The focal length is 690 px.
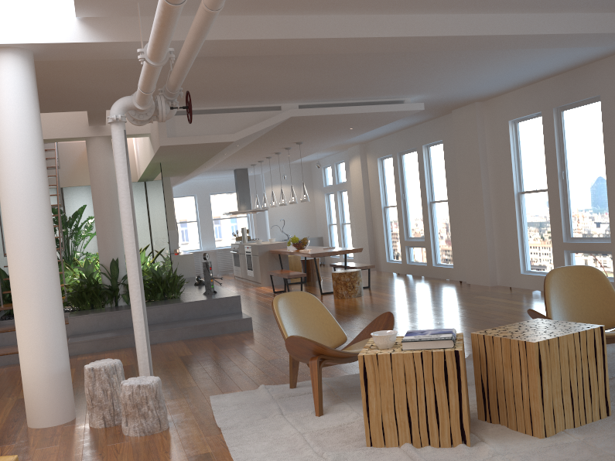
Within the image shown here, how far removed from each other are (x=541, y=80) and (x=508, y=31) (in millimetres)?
3233

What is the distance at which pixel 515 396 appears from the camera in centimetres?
369

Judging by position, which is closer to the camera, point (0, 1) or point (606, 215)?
point (0, 1)

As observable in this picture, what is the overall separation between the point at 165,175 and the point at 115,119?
24.0 feet

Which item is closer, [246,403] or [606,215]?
[246,403]

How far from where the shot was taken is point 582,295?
4912mm

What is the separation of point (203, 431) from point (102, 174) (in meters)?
5.42

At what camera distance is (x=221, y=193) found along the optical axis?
18.3m

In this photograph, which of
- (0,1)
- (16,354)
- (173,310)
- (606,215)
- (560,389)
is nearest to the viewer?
(560,389)

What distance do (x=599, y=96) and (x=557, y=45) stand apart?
1823 mm

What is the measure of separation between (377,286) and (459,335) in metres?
7.65

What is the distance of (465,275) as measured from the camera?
36.2 feet

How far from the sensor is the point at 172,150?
8570 mm

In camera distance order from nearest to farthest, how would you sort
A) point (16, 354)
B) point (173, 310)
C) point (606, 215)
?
point (16, 354) → point (606, 215) → point (173, 310)

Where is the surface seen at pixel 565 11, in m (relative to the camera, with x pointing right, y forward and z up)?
(2.18, 5.86, 1.85)

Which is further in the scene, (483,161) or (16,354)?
(483,161)

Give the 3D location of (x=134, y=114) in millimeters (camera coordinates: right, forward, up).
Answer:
(-1327, 5325, 888)

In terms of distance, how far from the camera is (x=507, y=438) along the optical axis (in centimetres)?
360

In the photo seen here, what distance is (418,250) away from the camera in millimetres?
12749

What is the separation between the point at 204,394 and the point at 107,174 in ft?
14.9

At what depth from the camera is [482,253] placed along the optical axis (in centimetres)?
1023

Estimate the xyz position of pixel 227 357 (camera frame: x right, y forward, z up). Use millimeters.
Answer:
(-781, 6626, -1236)

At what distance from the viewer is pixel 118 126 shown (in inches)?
200
